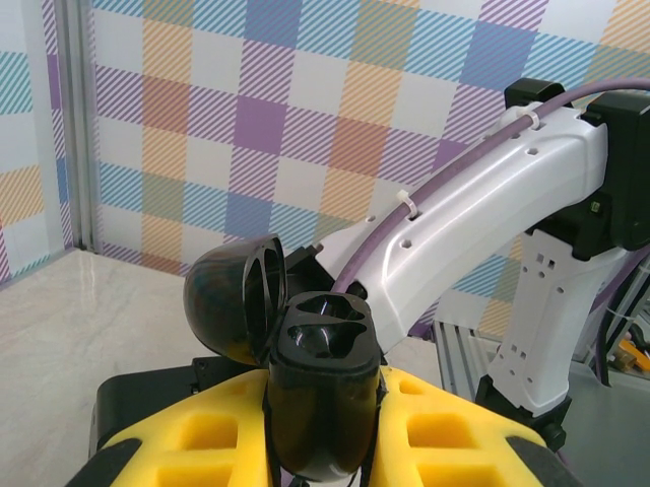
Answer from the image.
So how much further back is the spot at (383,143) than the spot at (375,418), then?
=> About 60.4 centimeters.
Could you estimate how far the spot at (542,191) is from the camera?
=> About 23.3 centimeters.
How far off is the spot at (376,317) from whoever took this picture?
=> About 20.6 centimeters.
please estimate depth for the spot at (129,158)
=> About 76.4 centimeters.
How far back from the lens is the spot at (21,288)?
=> About 63.6 centimeters.
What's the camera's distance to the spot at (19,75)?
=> About 61.4 centimeters.
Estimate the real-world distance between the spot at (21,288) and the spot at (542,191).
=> About 73.9 centimeters.
